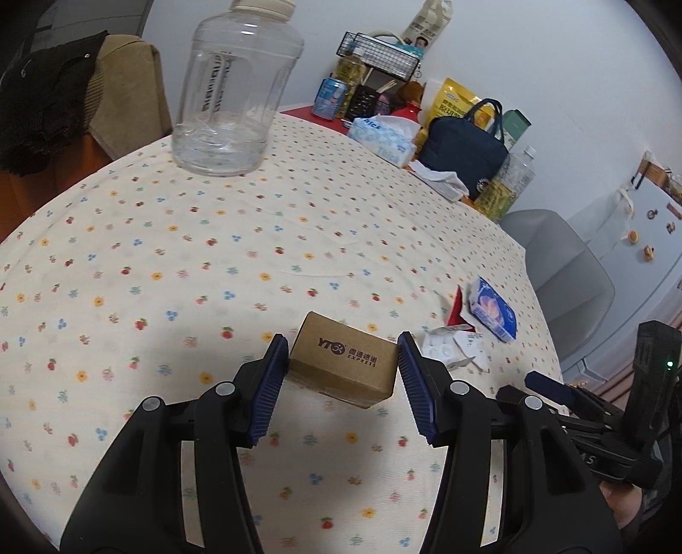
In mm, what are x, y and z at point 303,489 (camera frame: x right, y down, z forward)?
(-19, 113, 101)

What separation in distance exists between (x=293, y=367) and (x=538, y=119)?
117.2 cm

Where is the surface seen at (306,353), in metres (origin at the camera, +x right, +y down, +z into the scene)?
(-0.014, 0.033, 0.104)

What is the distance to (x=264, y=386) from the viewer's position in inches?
3.15

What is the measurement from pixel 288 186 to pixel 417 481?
303 millimetres

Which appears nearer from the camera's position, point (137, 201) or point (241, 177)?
point (137, 201)

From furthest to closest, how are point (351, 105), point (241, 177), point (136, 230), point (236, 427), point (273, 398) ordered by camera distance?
point (351, 105)
point (241, 177)
point (136, 230)
point (273, 398)
point (236, 427)

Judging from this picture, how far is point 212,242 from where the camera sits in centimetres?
18.8

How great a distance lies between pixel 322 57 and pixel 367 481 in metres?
1.120

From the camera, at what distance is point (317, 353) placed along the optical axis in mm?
104

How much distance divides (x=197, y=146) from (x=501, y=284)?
0.456 metres

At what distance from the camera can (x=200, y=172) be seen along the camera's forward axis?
0.238m

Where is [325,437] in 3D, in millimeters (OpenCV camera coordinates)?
(-9, 93, 127)

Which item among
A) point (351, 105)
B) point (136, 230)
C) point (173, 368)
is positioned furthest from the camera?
point (351, 105)

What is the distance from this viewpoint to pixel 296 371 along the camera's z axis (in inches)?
4.20

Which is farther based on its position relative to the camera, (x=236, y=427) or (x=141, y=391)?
(x=141, y=391)

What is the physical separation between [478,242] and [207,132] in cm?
44.7

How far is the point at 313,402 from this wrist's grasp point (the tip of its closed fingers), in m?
0.045

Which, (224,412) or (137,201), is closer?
(224,412)

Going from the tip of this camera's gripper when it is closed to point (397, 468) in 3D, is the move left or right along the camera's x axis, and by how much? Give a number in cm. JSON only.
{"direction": "right", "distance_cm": 3.6}

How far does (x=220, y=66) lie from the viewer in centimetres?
16.8

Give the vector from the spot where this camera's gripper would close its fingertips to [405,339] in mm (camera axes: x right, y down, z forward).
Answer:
(29, -6, -19)

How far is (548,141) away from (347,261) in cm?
109.5

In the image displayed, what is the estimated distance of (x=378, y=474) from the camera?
120 millimetres

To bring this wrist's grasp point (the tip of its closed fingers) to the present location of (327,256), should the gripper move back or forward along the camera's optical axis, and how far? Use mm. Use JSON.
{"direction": "forward", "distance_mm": 102}

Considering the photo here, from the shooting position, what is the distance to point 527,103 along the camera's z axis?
0.653 metres

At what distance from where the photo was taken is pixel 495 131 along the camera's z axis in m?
0.599
